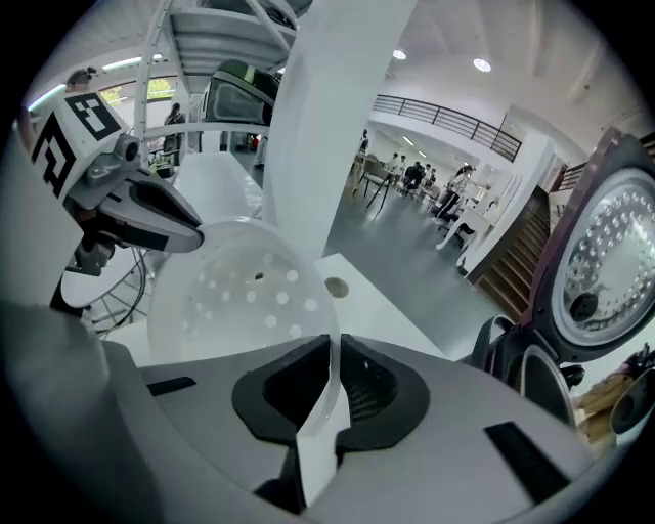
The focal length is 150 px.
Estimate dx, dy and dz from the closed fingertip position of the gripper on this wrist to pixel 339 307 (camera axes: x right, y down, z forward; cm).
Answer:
(1.6, 4.3, 19.8)

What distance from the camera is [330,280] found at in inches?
13.77

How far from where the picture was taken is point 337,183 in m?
0.551

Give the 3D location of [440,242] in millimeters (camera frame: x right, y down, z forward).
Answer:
(1810, -315, 2329)

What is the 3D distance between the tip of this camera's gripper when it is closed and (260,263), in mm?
87

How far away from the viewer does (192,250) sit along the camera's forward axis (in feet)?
0.433

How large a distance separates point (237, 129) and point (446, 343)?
1792 mm

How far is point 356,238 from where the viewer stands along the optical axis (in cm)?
174.3

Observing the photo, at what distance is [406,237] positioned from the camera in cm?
209.1

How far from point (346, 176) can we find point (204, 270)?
562mm

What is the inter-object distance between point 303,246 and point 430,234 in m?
2.555

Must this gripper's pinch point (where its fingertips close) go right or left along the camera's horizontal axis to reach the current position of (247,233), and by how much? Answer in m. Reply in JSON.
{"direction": "left", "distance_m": 0.079}

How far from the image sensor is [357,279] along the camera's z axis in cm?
37.4

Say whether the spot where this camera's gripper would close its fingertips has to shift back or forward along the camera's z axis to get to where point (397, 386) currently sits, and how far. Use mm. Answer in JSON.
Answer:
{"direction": "back", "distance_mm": 59}

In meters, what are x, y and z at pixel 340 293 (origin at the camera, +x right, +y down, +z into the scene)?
(0.012, 0.072, 0.331)

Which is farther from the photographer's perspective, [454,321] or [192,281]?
[454,321]

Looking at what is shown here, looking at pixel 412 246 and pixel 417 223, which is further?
pixel 417 223

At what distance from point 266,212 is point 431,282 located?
5.407ft

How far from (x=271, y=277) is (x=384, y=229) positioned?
7.006 feet

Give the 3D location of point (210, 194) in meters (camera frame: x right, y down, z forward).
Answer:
(-0.813, -0.429, 0.802)

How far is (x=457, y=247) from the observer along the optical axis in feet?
7.830

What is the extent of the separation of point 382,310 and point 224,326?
0.967 feet

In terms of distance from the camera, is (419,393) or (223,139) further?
(223,139)

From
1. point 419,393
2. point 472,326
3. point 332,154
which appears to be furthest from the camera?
point 472,326

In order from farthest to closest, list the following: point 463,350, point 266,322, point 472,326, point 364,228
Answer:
point 364,228 > point 472,326 > point 463,350 > point 266,322

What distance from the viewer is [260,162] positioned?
7.961ft

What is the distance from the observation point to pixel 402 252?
1.786 metres
